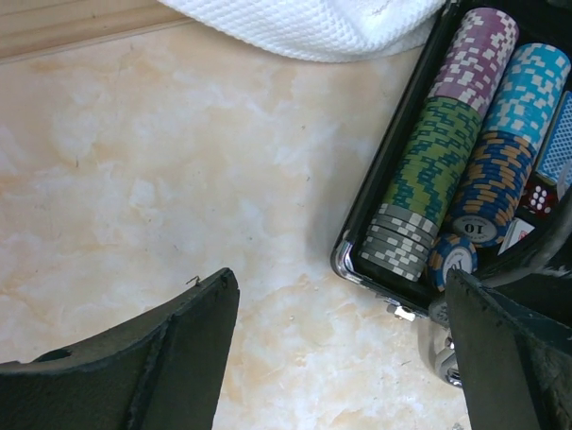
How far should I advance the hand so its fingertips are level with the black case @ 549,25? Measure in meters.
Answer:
0.192 meters.
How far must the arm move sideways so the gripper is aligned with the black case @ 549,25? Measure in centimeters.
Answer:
Right: 13.8 centimeters.
